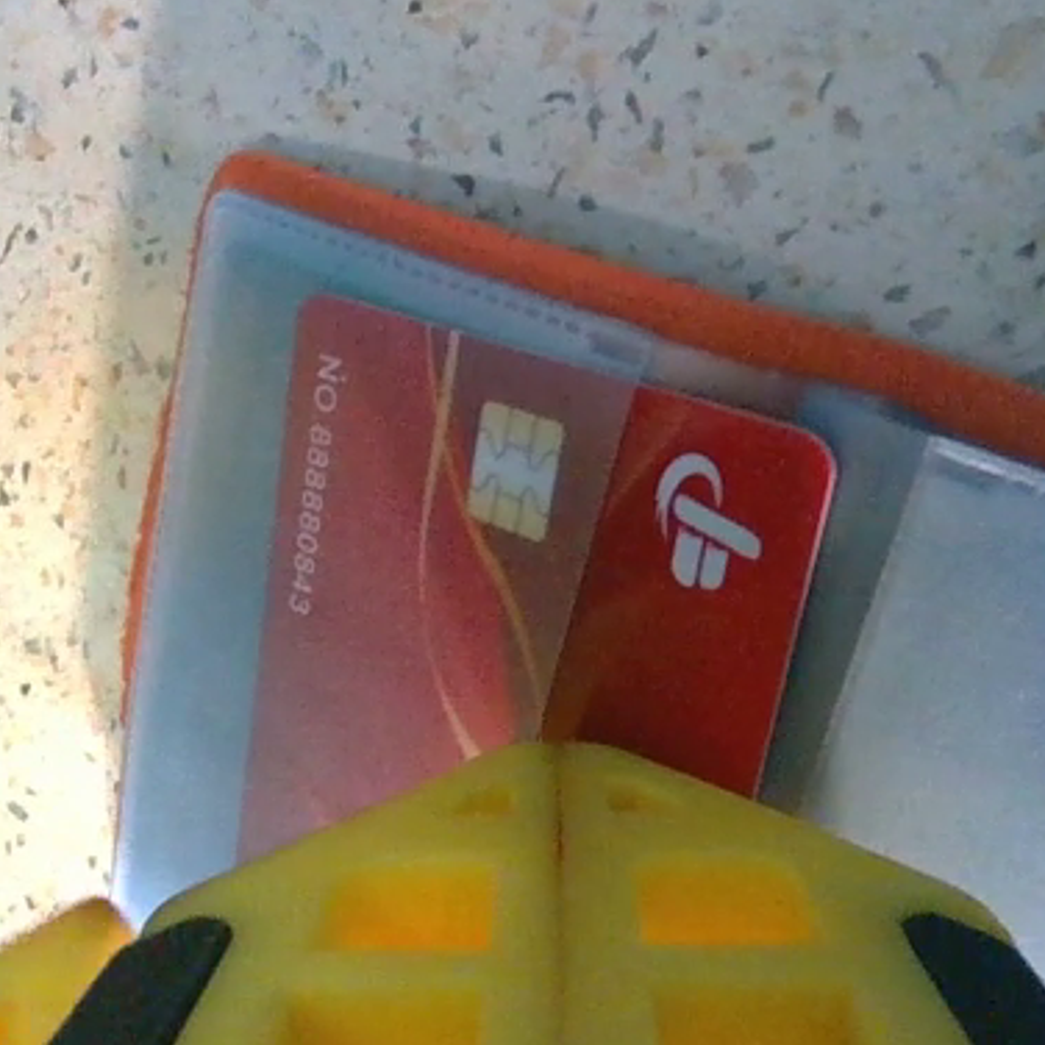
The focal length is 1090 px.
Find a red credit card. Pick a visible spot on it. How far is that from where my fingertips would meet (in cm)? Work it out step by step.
Where the fingertips would meet: pixel (562, 804), depth ≈ 9.3 cm
Red credit card: pixel (687, 612), depth ≈ 8.9 cm
Forward = object depth - fingertip depth = 8.9 - 9.3 = -0.4 cm
Right of the fingertips ≈ 1.0 cm
Down from the fingertips ≈ -1.7 cm
Straight-line distance = √(forward² + right² + down²) = √((-0.4)² + 1.0² + (-1.7)²) = 2.0 cm
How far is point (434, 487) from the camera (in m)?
0.10
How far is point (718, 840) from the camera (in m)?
0.07
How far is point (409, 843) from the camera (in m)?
0.07
